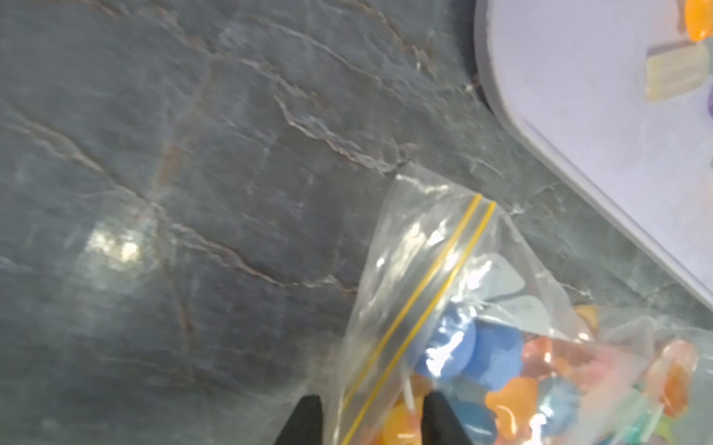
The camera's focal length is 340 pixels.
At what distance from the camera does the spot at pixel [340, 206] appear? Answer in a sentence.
The camera is separated from the spot at pixel [340, 206] by 9.8 centimeters.
